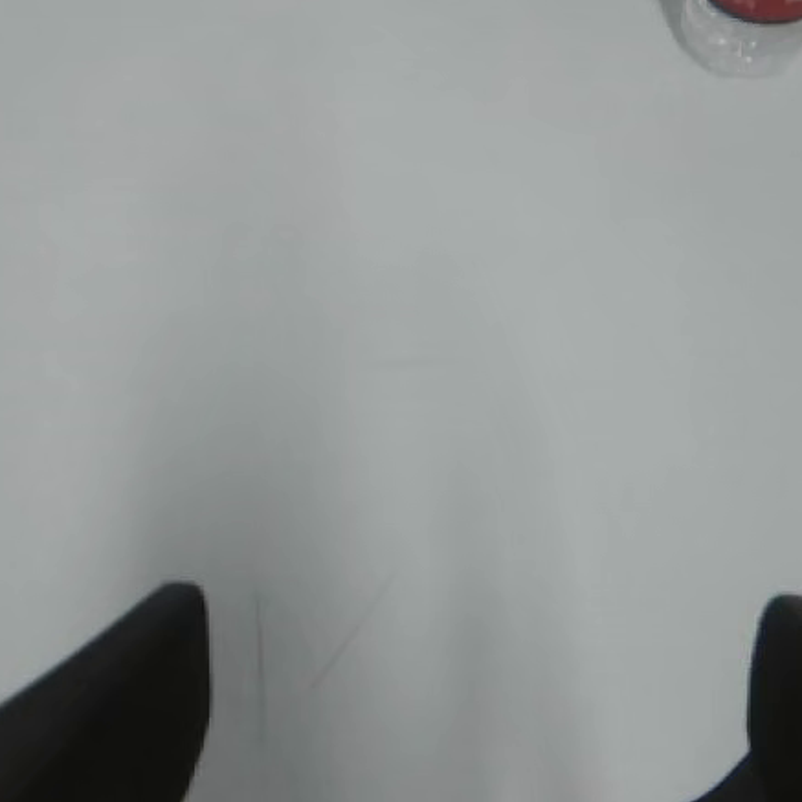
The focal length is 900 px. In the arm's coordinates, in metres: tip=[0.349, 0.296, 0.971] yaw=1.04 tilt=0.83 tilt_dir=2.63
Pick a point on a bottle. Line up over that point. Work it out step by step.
Bottle: at (746, 21)
Spot straight below the gripper: (495, 757)
Gap right in the picture ≈ 0.105 m
Gap up in the picture ≈ 0.285 m
Picture right, in the arm's axes = (cos(yaw), sin(yaw)) = (cos(1.04), sin(1.04)) = (0.506, 0.862)
Picture up, in the arm's axes = (-sin(yaw), cos(yaw)) = (-0.862, 0.506)
Move = gap right * picture right + gap up * picture up = 0.105 * (0.506, 0.862) + 0.285 * (-0.862, 0.506) = (-0.193, 0.235) m
Target = tip + move = (0.349, 0.296) + (-0.193, 0.235) = (0.156, 0.531) m
Distance to move = sqrt((-0.193)^2 + 0.235^2) = 0.304 m
Lined up to begin with (within 0.02 m)? 0.304 >= 0.02, so no
